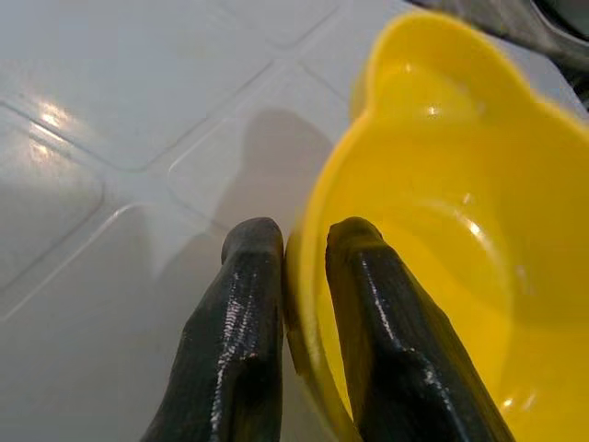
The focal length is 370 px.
<question>Please estimate how far the surface at (134, 63) lies from the surface at (560, 121).
(a) 0.160 meters
(b) 0.318 meters
(c) 0.081 meters
(d) 0.041 meters</question>
<answer>(a)</answer>
<question>Please estimate how far the surface at (106, 334) lies from the surface at (135, 16).
(a) 0.271 meters
(b) 0.176 meters
(c) 0.418 meters
(d) 0.114 meters</question>
<answer>(d)</answer>
<question>Please estimate how far the surface at (18, 413) lies from the surface at (43, 237).
(a) 0.025 meters
(b) 0.040 meters</question>
<answer>(b)</answer>
